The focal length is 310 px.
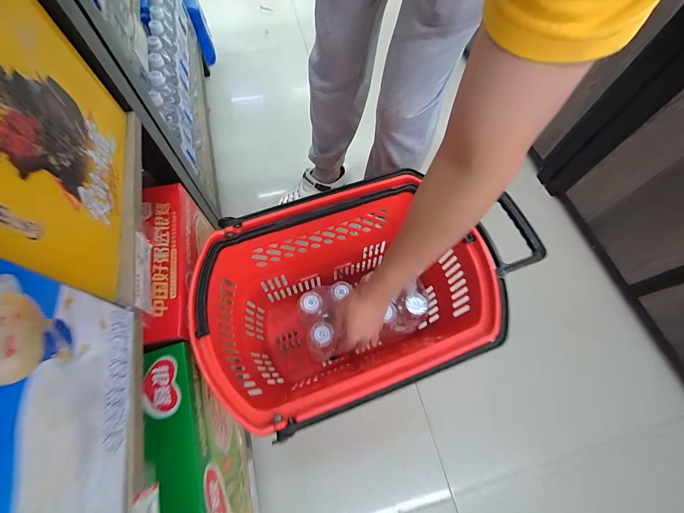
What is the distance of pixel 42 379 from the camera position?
192mm

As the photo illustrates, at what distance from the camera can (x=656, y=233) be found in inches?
29.65

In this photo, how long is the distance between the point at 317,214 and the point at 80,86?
0.34 meters

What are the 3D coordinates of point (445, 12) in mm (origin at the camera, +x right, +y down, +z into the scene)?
(127, -299, 374)

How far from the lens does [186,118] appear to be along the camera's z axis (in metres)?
0.78

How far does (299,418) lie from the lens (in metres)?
0.41

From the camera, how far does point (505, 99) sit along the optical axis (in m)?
0.23

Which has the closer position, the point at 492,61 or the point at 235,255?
the point at 492,61

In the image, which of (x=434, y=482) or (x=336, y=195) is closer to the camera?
(x=336, y=195)

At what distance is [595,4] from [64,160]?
40.5 centimetres

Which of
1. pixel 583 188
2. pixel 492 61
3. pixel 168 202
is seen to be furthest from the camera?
pixel 583 188

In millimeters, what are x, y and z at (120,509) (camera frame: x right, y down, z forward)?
(-171, 195, 235)

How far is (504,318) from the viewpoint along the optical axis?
461 millimetres

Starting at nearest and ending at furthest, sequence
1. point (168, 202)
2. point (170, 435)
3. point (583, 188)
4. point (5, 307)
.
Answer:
point (5, 307) → point (170, 435) → point (168, 202) → point (583, 188)

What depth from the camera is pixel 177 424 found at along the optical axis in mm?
400

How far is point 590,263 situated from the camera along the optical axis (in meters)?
0.93

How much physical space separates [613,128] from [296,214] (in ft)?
3.01

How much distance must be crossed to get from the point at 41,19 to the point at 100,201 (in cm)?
17.6

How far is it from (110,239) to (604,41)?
43.5cm

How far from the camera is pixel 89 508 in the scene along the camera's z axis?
20.9 centimetres

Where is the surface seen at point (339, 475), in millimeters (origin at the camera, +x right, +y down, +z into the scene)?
(-6, 547, 762)

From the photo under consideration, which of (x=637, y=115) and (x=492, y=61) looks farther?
(x=637, y=115)

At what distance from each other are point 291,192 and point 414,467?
0.79 metres
